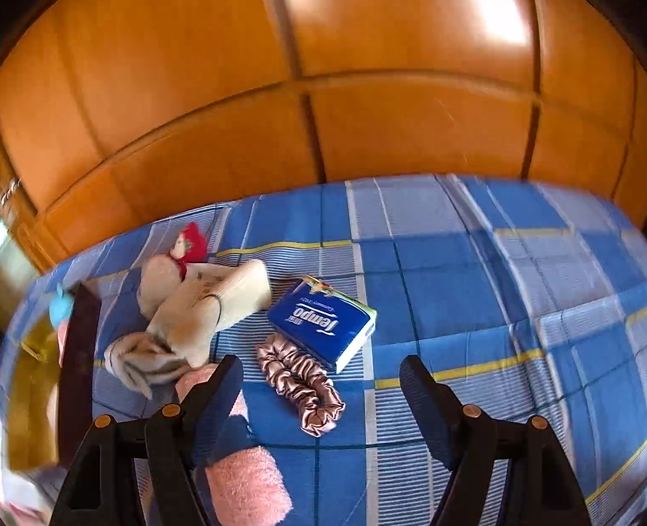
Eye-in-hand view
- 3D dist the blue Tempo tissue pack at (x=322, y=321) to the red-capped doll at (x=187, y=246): 19cm
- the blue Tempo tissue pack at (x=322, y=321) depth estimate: 19cm
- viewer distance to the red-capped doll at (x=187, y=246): 27cm
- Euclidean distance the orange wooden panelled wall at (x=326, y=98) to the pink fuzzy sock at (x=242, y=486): 42cm
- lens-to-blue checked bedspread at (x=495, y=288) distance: 21cm
